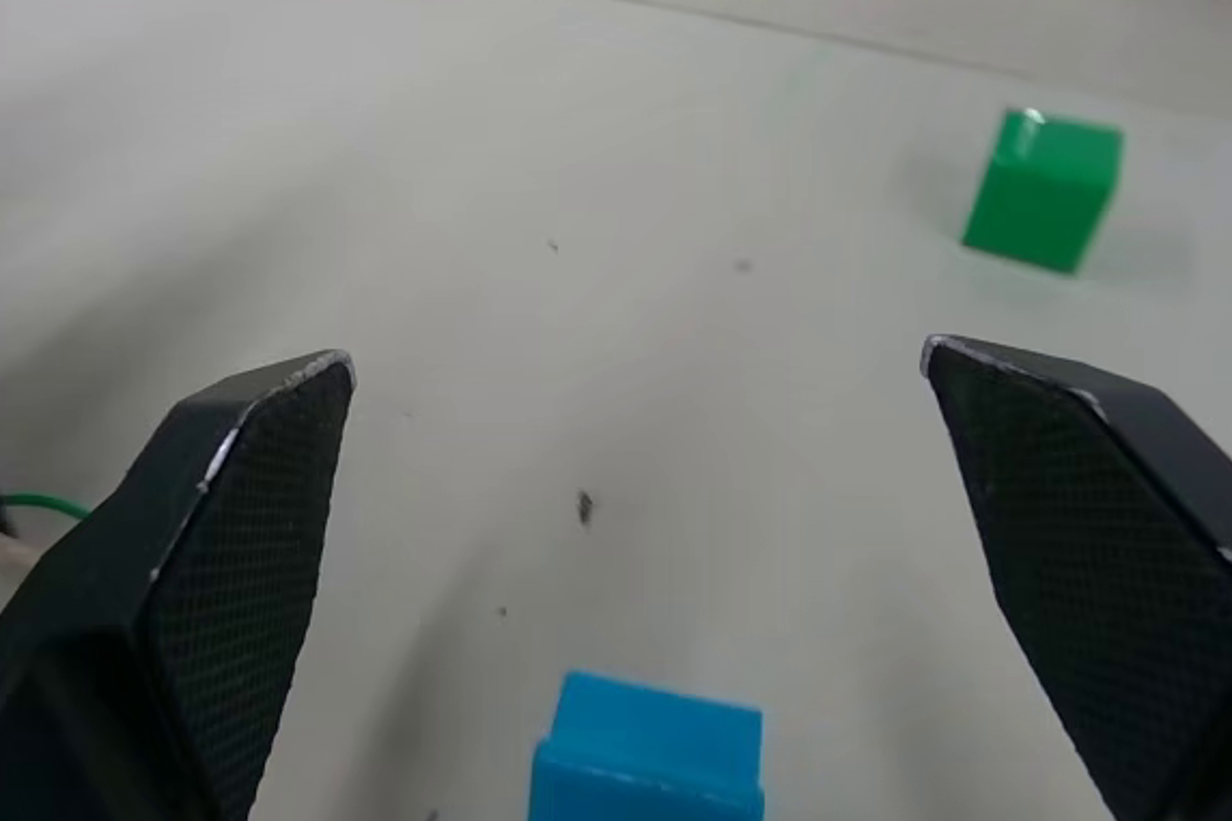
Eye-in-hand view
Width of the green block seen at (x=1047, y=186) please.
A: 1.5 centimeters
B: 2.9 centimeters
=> B
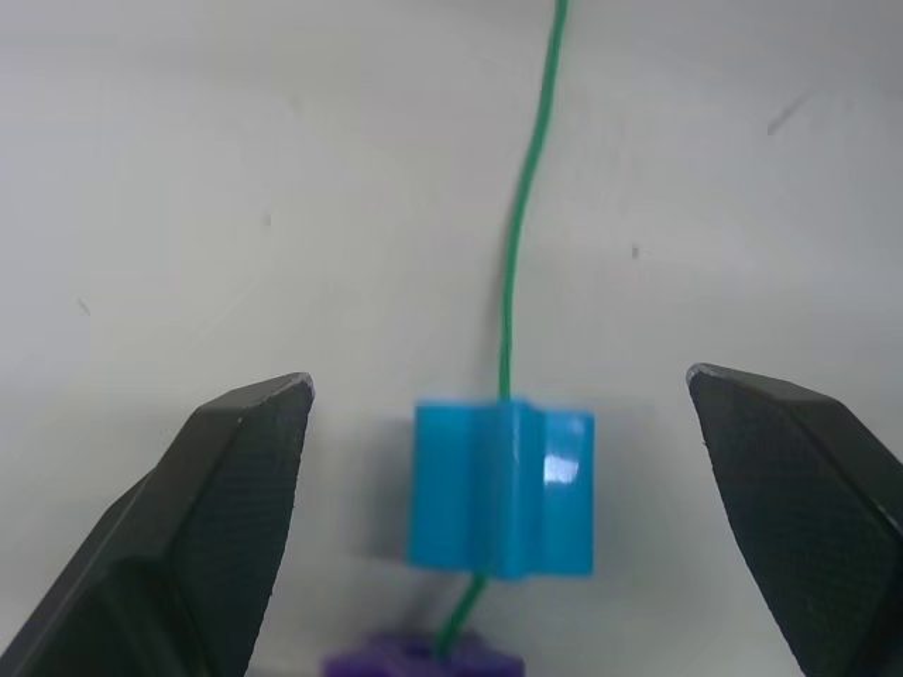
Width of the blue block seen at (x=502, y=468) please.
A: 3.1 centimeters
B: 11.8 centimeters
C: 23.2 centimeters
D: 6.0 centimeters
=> A
